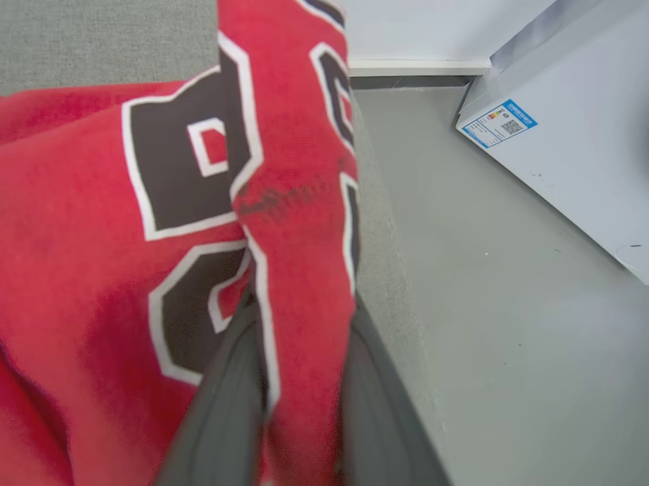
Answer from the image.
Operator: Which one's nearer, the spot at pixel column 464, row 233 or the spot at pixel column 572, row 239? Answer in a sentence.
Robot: From the camera's viewpoint, the closer of the spot at pixel column 464, row 233 and the spot at pixel column 572, row 239 is the spot at pixel column 464, row 233.
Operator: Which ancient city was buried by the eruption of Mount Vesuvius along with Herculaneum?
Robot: Pompeii
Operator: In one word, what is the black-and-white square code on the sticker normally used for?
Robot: Scanning
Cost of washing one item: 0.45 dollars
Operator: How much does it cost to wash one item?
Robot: Washing one item costs 0.45 dollars.
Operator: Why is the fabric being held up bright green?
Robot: The fabric isn't green; it's red with black and white markings.
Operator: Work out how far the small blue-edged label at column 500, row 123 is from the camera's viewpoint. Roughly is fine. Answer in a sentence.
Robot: The small blue-edged label at column 500, row 123 has a depth from the camera of 67 cm.
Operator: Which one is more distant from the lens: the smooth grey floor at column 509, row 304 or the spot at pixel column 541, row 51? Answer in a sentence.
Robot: Of the two, the smooth grey floor at column 509, row 304 and the spot at pixel column 541, row 51, the farther is the smooth grey floor at column 509, row 304.
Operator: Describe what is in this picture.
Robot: A gripper holds up part of a red cloth with black and white lettering over a grey surface, with a white boxy object bearing a small sticker at the upper right.
